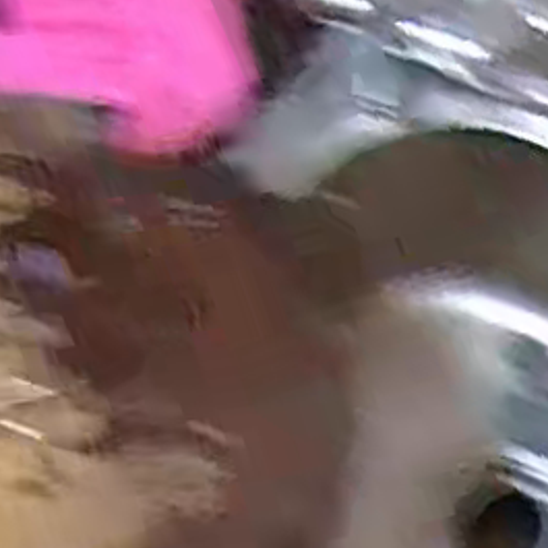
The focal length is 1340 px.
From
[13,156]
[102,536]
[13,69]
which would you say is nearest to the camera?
[102,536]

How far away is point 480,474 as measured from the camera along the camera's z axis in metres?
0.866

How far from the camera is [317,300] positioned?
2.391ft

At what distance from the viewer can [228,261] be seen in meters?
0.723

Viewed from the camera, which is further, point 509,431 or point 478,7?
point 509,431

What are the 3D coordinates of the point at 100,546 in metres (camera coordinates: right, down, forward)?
(-0.076, 0.120, 0.592)

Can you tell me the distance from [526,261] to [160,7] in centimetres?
28.0

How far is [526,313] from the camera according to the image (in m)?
0.873

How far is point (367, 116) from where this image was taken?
2.669 ft

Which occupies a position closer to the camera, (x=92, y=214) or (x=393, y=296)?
(x=92, y=214)

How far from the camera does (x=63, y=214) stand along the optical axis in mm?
713

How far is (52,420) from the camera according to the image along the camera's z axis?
0.628 meters

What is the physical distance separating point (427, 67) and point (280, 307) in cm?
16.3

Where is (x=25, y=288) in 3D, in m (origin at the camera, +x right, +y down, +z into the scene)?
(-0.127, 0.008, 0.706)

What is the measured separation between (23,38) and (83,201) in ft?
0.506

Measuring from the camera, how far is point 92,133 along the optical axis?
72.7 centimetres

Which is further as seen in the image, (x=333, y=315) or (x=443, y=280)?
(x=443, y=280)

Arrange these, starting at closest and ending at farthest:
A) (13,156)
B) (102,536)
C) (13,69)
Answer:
(102,536), (13,156), (13,69)

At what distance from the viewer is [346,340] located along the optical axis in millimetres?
720

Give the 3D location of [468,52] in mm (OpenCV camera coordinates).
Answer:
(107, -122, 743)

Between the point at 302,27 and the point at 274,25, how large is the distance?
23mm

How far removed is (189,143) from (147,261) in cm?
7.9

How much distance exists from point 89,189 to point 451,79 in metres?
0.212
